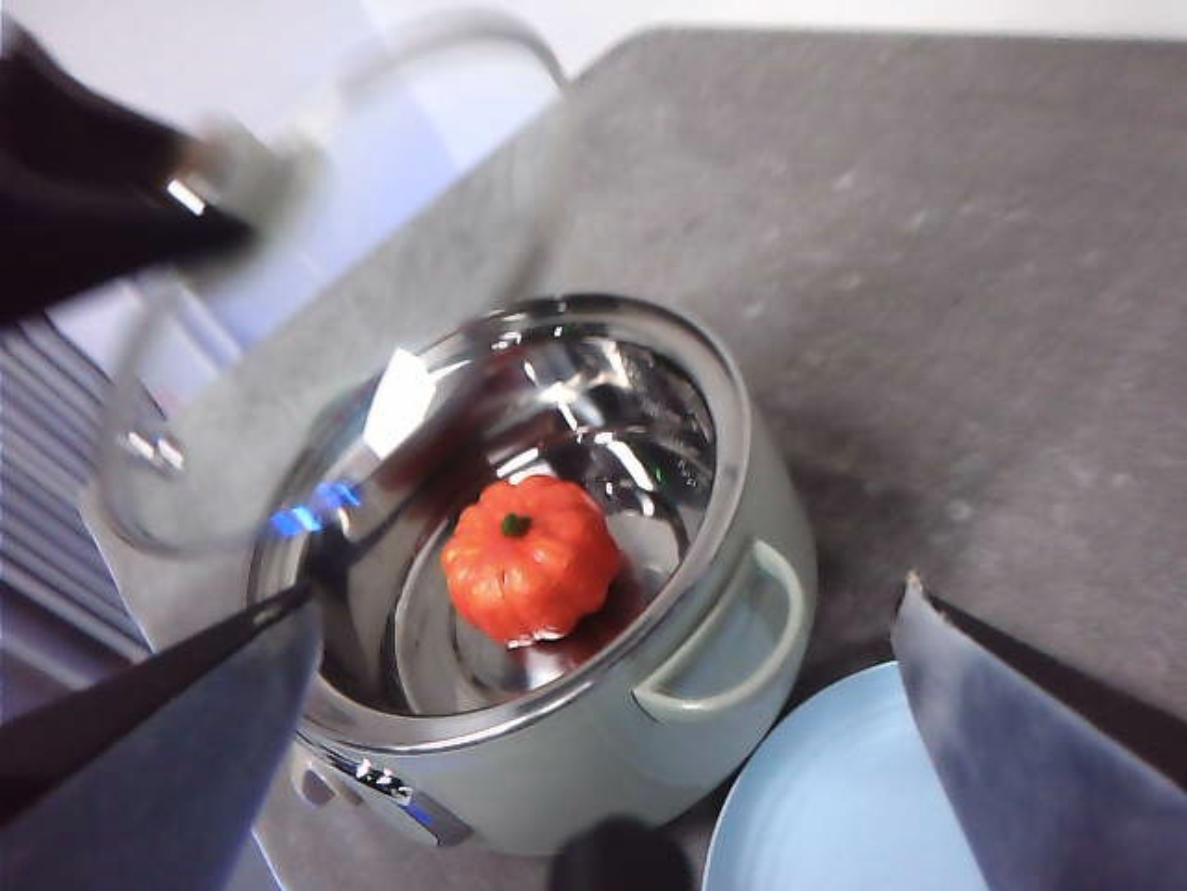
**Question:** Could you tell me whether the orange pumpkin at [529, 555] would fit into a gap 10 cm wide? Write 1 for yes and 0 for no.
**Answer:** 1

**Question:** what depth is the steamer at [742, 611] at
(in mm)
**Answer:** Approx. 306 mm

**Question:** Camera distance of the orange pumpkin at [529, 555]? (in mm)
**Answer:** Approx. 370 mm

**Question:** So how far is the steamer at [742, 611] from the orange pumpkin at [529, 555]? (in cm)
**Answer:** Approx. 10.6 cm

